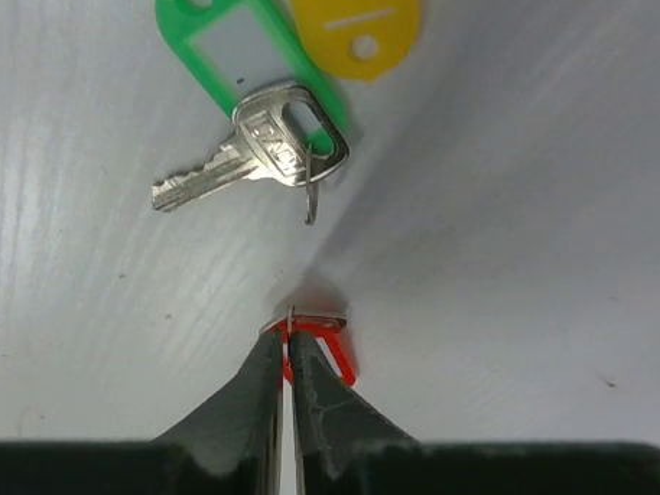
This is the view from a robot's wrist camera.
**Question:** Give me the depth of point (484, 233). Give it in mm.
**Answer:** Point (484, 233) sits about 143 mm away.

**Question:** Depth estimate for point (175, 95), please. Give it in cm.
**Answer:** 11.9 cm from the camera.

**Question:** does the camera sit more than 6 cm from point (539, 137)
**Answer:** Yes

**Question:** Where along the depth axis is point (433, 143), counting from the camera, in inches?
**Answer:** That's 4.9 in.

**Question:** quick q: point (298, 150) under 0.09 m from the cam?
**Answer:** No

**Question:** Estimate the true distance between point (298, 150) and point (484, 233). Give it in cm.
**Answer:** Somewhere around 5.2 cm.

